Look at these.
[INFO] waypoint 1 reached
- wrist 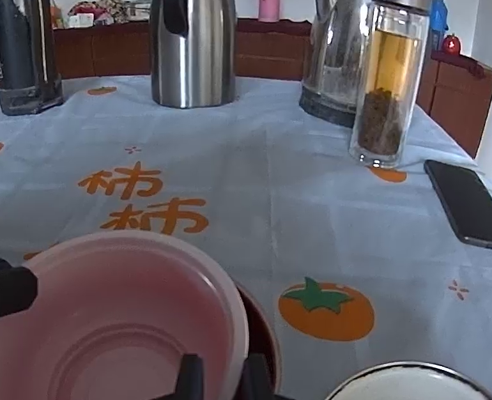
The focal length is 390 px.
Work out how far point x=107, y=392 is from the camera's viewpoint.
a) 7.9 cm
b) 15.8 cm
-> b
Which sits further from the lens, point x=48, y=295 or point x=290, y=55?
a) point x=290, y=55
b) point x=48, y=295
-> a
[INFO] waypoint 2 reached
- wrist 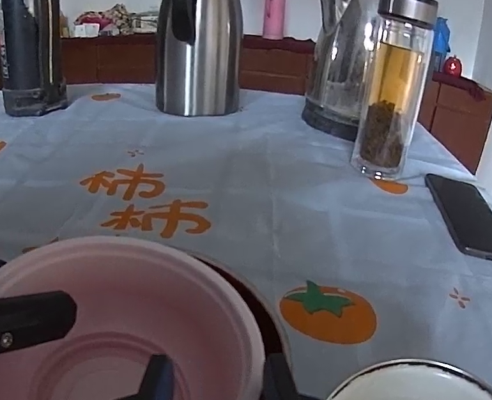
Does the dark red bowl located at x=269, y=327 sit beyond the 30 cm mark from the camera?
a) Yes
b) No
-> b
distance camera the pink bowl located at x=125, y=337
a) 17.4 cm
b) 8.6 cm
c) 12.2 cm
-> a
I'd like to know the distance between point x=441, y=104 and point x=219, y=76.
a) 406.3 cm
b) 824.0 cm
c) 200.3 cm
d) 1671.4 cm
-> c
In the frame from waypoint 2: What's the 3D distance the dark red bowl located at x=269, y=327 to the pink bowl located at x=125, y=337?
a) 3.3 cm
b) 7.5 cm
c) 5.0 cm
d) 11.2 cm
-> b
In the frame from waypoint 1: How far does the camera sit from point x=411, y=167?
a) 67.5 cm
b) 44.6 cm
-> b
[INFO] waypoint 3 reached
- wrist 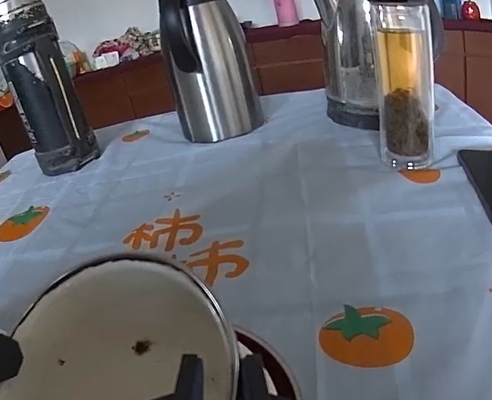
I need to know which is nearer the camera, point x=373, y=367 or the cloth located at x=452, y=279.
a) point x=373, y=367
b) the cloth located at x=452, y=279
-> a
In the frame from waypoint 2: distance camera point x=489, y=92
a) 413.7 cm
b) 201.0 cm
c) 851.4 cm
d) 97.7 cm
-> b
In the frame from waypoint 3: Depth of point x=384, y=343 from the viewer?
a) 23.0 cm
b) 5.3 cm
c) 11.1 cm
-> a
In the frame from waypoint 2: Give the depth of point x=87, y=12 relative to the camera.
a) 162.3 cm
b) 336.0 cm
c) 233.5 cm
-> c
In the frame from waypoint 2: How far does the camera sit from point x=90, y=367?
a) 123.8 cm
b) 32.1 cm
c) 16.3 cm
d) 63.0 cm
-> c
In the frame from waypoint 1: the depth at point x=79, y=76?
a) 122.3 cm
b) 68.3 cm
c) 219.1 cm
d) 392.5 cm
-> c
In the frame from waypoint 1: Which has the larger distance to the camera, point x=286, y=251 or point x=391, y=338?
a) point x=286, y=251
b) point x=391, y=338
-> a
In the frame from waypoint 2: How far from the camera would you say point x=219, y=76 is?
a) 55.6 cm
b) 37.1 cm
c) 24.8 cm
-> a
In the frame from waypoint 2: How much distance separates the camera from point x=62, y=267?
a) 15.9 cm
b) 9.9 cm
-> a
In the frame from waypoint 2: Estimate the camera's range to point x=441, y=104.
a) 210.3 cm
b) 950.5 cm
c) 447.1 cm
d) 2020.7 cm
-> a
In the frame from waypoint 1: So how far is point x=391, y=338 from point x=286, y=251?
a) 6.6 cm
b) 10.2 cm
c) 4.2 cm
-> b
